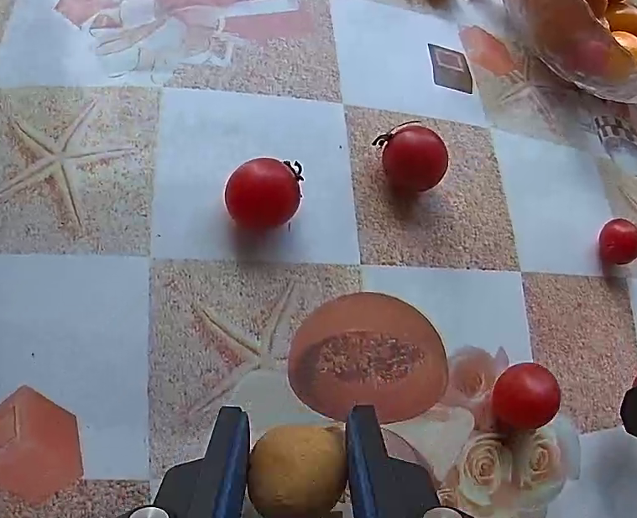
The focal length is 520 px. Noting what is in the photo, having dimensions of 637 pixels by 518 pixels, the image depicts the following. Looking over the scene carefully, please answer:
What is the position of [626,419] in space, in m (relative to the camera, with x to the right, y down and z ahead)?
(0.107, 0.054, 0.150)

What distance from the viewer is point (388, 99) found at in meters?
0.196

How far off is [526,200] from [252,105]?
4.52 inches

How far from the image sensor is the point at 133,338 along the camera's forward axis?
138 millimetres

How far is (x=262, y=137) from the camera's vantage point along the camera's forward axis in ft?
0.567

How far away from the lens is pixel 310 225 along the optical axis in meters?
0.166

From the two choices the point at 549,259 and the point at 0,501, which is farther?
the point at 549,259

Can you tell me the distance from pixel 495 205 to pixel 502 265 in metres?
0.025

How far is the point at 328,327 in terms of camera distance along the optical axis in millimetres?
156

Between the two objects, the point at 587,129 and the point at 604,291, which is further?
the point at 587,129

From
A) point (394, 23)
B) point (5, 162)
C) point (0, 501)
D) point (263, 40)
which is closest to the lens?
point (0, 501)

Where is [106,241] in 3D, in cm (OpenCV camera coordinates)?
(-6.3, -0.6, 14.5)

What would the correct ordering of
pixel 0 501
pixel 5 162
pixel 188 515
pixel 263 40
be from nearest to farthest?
pixel 188 515 < pixel 0 501 < pixel 5 162 < pixel 263 40

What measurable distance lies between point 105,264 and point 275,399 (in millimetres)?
63

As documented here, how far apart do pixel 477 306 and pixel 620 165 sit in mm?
133

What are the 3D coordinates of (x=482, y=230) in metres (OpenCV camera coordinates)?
(0.061, -0.011, 0.187)

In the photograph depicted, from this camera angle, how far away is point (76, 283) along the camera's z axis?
0.138 m

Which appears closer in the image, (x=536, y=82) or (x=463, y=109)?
(x=463, y=109)

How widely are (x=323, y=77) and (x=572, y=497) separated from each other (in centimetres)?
18.4

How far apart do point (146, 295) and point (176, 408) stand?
3.4 centimetres

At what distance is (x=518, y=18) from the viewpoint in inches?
8.88

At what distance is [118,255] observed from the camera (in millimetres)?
145

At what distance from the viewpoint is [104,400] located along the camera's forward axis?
0.425ft
